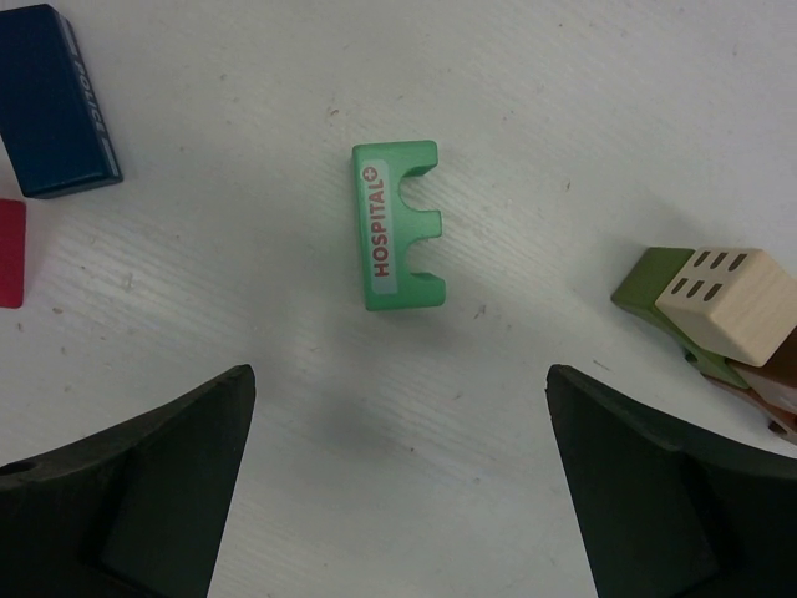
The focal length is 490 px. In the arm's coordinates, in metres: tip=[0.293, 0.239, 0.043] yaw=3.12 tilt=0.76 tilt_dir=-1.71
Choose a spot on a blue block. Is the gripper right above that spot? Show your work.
Blue block: pixel (54, 131)
Going straight down, the gripper lands at: (391, 333)
Error right in the image ≈ -0.118 m
Error up in the image ≈ 0.075 m
Image right, in the arm's axes = (cos(yaw), sin(yaw)) = (cos(3.12), sin(3.12)) = (-1.000, 0.022)
Image up, in the arm's axes = (-sin(yaw), cos(yaw)) = (-0.022, -1.000)
Move = error right × image right + error up × image up = -0.118 × (-1.000, 0.022) + 0.075 × (-0.022, -1.000) = (0.116, -0.078) m
New position = tip + move = (0.293, 0.239) + (0.116, -0.078) = (0.409, 0.161) m
Length of the move = √(0.116² + (-0.078)²) = 0.140 m
Lined up (within 0.02 m)? 0.140 ≥ 0.02, so no
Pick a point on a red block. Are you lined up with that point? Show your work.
Red block: pixel (13, 211)
Going straight down, the gripper lands at: (391, 333)
Error right in the image ≈ -0.140 m
Error up in the image ≈ 0.049 m
Image right, in the arm's axes = (cos(yaw), sin(yaw)) = (cos(3.12), sin(3.12)) = (-1.000, 0.022)
Image up, in the arm's axes = (-sin(yaw), cos(yaw)) = (-0.022, -1.000)
Move = error right × image right + error up × image up = -0.140 × (-1.000, 0.022) + 0.049 × (-0.022, -1.000) = (0.139, -0.052) m
New position = tip + move = (0.293, 0.239) + (0.139, -0.052) = (0.432, 0.187) m
Length of the move = √(0.139² + (-0.052)²) = 0.148 m
Lined up (within 0.02 m)? 0.148 ≥ 0.02, so no
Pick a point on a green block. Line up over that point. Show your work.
Green block: pixel (389, 224)
Going straight down, the gripper lands at: (391, 333)
Error right in the image ≈ -0.002 m
Error up in the image ≈ 0.044 m
Image right, in the arm's axes = (cos(yaw), sin(yaw)) = (cos(3.12), sin(3.12)) = (-1.000, 0.022)
Image up, in the arm's axes = (-sin(yaw), cos(yaw)) = (-0.022, -1.000)
Move = error right × image right + error up × image up = -0.002 × (-1.000, 0.022) + 0.044 × (-0.022, -1.000) = (0.001, -0.044) m
New position = tip + move = (0.293, 0.239) + (0.001, -0.044) = (0.294, 0.195) m
Length of the move = √(0.001² + (-0.044)²) = 0.044 m
Lined up to begin with (within 0.02 m)? 0.044 ≥ 0.02, so no
